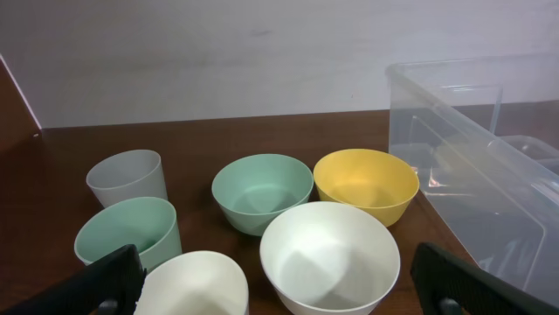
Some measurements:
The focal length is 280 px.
Projected onto the approach axis, the distance from the fingertips to the teal bowl at column 265, row 183 comes to 267 millimeters.
The end effector points straight at the white bowl at column 196, row 285 after shifting 70 millimeters to the left and 130 millimeters down.
To bring the tool in line with the yellow bowl at column 365, row 179, nudge it right.
From the end effector fingertips to the white cup at column 134, row 170 it is 302 millimeters.
